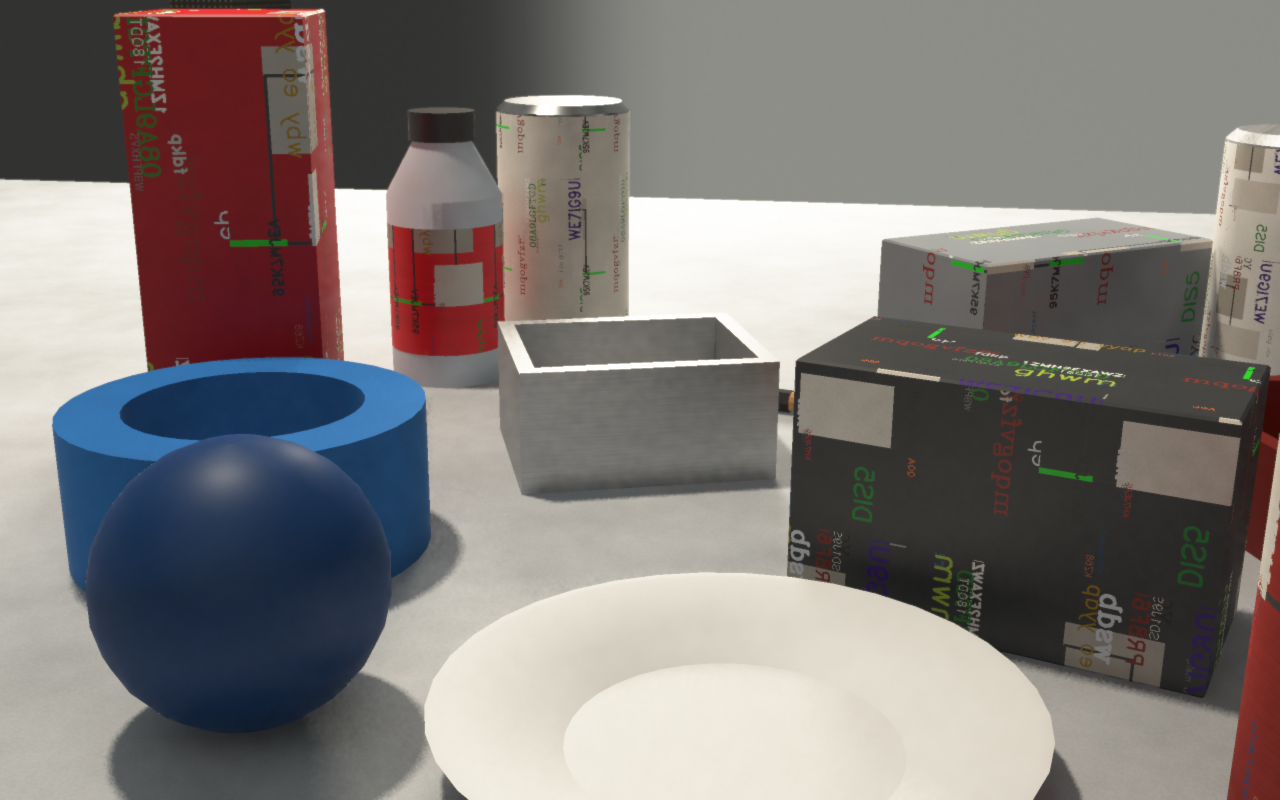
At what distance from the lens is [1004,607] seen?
38.7 centimetres

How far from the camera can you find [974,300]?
540 millimetres

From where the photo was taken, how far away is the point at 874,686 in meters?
0.359

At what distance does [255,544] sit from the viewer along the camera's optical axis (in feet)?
1.029

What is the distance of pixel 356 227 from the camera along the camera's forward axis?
1.053m

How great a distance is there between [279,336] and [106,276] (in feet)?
1.333

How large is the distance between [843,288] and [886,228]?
8.97 inches

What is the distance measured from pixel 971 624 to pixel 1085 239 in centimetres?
25.0

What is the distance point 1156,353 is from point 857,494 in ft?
0.319

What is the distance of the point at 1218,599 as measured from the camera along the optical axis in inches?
14.13

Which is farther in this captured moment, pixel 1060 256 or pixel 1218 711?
pixel 1060 256

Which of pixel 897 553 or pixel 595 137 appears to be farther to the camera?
pixel 595 137

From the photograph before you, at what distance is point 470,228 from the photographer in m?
0.624

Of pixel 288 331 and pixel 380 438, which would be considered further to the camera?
pixel 288 331

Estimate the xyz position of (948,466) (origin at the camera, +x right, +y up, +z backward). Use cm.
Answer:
(8.5, -1.8, -38.5)

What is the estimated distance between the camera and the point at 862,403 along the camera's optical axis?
39.3cm

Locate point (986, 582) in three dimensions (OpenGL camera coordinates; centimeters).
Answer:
(9.6, -5.1, -38.8)
